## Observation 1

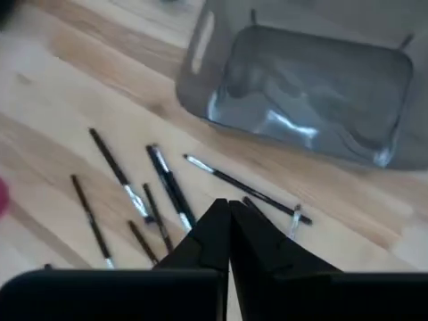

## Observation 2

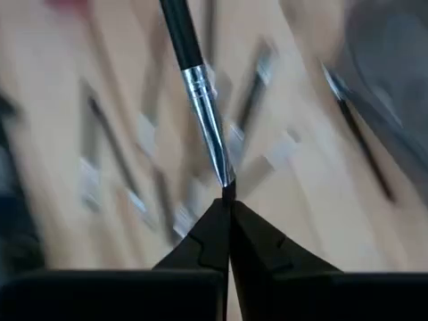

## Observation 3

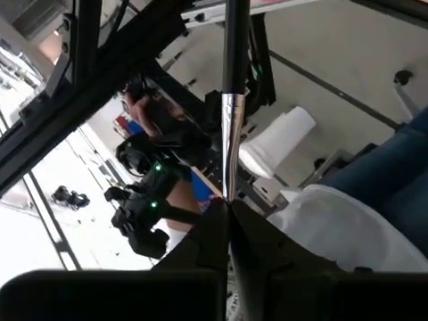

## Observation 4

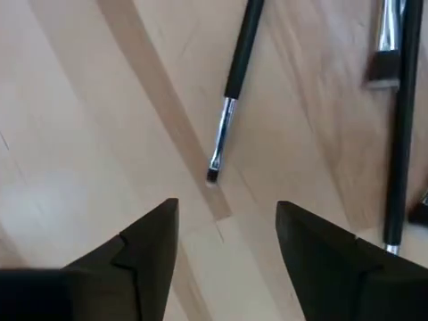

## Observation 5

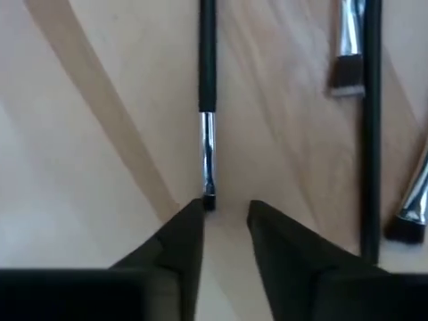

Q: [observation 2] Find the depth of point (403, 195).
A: 25.4 centimetres
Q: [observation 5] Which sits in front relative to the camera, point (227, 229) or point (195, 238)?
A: point (195, 238)
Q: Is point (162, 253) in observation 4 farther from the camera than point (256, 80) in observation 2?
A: nope
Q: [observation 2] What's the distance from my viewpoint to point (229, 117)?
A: 27.9 centimetres
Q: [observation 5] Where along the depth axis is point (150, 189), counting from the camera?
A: 10.1 centimetres
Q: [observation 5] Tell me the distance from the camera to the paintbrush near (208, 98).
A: 9.5 centimetres
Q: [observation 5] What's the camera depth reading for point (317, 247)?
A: 6.9 centimetres
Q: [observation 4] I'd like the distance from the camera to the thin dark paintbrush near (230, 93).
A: 11.8 centimetres
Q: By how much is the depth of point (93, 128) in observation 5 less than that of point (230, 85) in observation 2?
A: 18.2 centimetres
